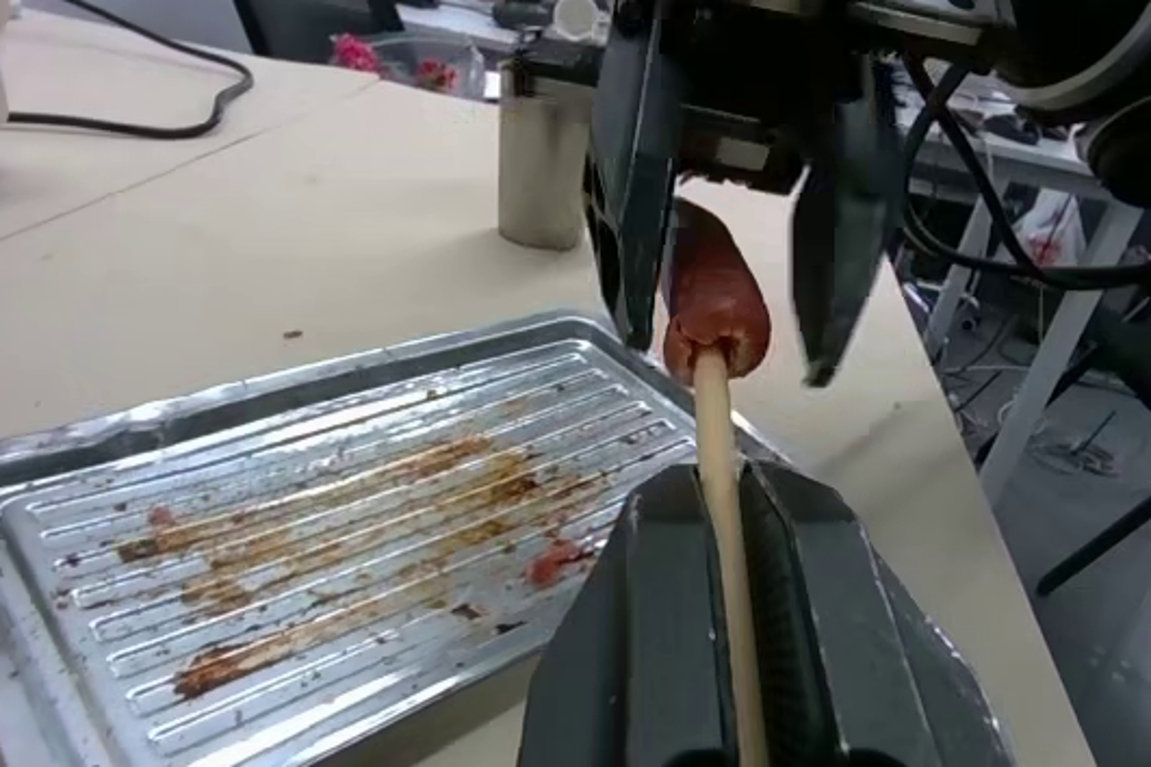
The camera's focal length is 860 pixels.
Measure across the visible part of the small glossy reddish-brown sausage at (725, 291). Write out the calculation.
Physical size ≈ 1.5 cm
Edge pixels: (666, 290), (759, 293)
Apparent size = √((759 - 666)² + (293 - 290)²) = 93 px
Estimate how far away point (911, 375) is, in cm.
41.9
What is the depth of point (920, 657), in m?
0.066
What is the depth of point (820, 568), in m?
0.072
